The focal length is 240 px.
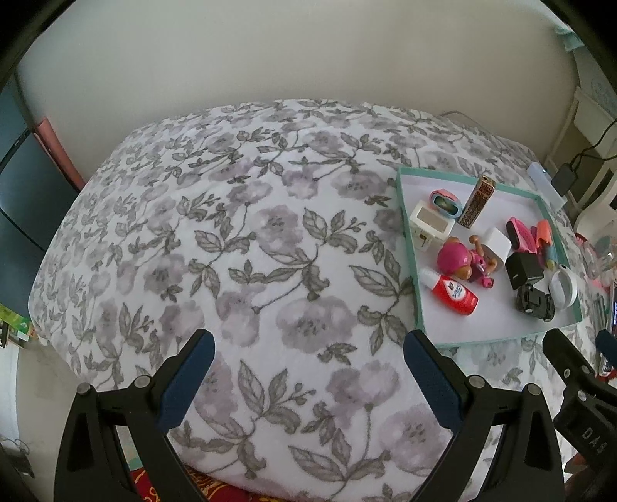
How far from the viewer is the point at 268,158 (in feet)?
1.155

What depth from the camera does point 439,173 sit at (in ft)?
0.910

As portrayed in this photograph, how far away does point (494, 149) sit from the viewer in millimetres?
348

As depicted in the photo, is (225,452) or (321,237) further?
(321,237)

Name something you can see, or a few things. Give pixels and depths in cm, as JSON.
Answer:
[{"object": "teal-rimmed tray", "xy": [409, 247], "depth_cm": 24.4}, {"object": "floral blanket", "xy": [231, 251], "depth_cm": 27.8}]

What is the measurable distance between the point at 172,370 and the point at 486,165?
1.684 feet

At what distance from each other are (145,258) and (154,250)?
2.0 centimetres

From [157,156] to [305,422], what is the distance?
0.574 m

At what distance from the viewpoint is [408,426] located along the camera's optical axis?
6.69 inches

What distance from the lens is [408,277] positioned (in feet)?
0.794

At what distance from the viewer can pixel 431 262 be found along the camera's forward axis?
0.244 metres

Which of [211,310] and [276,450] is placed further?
[211,310]

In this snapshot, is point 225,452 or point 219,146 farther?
point 219,146

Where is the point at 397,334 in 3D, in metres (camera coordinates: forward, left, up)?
(0.215, -0.088, -0.068)

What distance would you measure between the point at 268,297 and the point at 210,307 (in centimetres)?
6.8

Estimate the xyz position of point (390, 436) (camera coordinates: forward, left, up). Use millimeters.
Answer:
(168, -77, -158)

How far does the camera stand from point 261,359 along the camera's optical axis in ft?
0.708

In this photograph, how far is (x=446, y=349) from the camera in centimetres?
20.0
